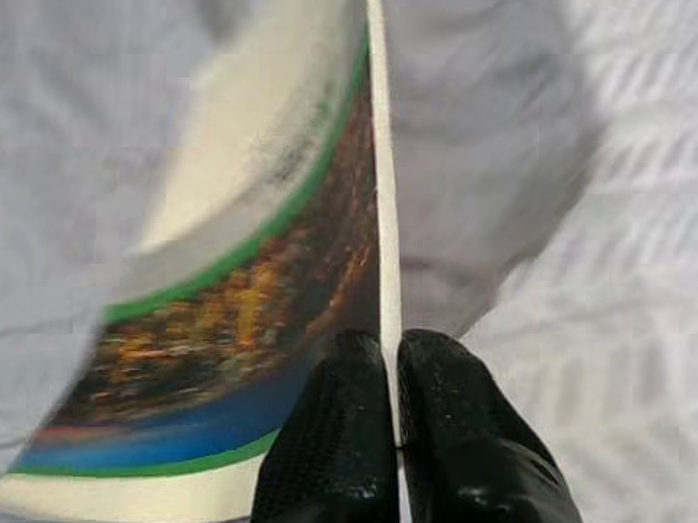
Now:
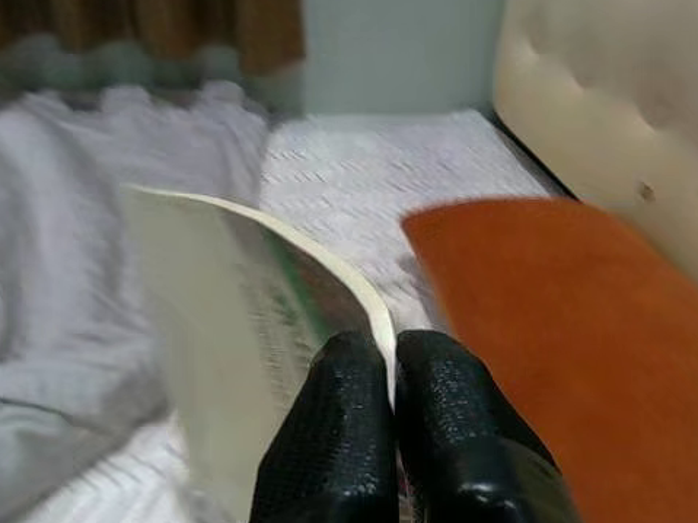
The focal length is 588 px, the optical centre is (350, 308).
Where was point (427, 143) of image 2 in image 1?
out of view
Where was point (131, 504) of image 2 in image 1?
[549, 390]
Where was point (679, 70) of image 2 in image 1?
out of view
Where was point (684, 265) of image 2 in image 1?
out of view
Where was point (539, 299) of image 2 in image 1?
out of view
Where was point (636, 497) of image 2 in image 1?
out of view
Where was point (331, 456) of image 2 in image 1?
on the gripper
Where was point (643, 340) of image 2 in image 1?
out of view
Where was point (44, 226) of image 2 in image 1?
out of view
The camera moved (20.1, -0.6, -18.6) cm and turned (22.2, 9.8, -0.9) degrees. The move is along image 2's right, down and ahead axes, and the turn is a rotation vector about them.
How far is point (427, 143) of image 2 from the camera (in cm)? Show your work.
Match in image 1: out of view, so can't triangulate
Depth by eye ≈ 96.8 cm
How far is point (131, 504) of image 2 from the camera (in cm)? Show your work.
Match in image 1: (549, 390)
Lens distortion: small
Corrected for the turn = (549, 390) rotated by (-22.2, -9.8, 0.9) degrees = (457, 642)
Shift in x = 457 − 131 = 326 px
Pixels from centre = 457 − 350 = 107 px
Depth = (focal length × move right − pixels from centre × move ahead) / shift = (588 × 20.1 − 107 × (-18.6)) / 326 = (11818.8 − (-1990.2)) / 326 = 13809 / 326 = 42.4 cm
